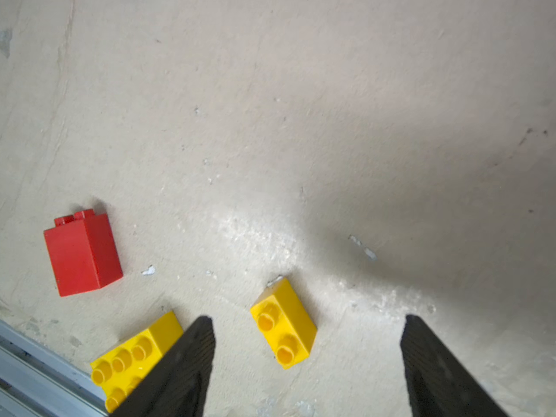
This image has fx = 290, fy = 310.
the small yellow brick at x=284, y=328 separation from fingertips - 0.050 meters
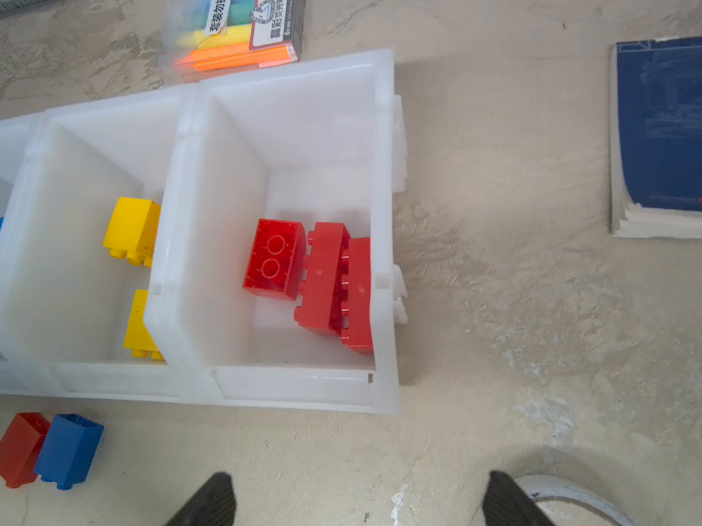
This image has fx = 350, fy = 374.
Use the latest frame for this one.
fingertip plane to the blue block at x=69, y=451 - 0.119 meters
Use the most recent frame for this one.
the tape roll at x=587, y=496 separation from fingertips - 0.142 meters
